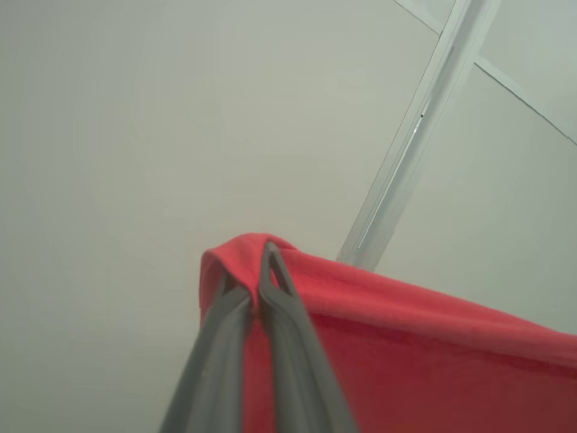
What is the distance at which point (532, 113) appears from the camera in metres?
0.496

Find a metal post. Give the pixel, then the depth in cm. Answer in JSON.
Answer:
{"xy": [405, 150], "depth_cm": 47.5}

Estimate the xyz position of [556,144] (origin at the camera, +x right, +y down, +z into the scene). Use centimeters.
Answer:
(44.7, -12.1, 51.9)

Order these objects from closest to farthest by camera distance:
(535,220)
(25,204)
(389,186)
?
(25,204)
(389,186)
(535,220)

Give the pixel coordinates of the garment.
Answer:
(447, 360)

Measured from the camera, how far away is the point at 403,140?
1.547 ft

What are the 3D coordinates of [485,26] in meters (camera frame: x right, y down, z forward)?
(0.295, -0.284, 0.450)

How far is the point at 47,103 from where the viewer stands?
0.306 m

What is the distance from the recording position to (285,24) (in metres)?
0.376

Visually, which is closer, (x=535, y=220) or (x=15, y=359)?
(x=15, y=359)

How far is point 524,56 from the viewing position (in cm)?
47.4

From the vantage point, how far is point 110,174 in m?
0.338

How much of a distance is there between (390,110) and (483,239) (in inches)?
10.34

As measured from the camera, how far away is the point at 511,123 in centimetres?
49.3

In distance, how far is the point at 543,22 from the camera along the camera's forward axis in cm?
47.3

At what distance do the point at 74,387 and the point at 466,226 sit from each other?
619 mm

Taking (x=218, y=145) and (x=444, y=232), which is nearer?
(x=218, y=145)

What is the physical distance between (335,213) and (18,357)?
459mm

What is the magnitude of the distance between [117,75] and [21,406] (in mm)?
443
